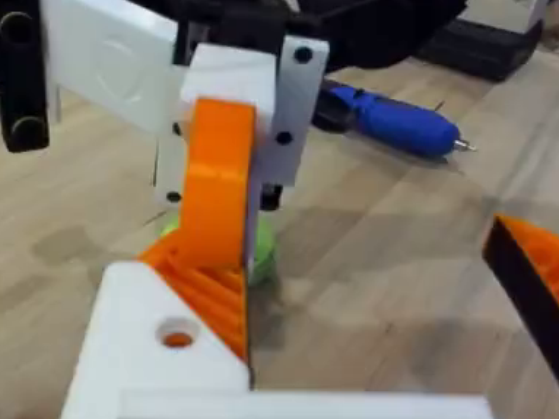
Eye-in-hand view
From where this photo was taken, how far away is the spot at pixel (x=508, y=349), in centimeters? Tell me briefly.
Its depth is about 37.9 cm.
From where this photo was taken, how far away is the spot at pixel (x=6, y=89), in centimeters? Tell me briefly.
Its depth is about 28.9 cm.
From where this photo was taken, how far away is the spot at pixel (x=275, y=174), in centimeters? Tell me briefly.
Its depth is about 24.8 cm.
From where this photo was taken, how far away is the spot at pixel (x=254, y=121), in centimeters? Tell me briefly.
Its depth is about 17.2 cm.
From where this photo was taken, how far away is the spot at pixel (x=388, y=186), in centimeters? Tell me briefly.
Its depth is about 52.9 cm.
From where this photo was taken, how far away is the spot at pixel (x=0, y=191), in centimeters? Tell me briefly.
Its depth is about 46.3 cm.
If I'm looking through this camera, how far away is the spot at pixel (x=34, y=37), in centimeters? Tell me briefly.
About 27.8 cm.
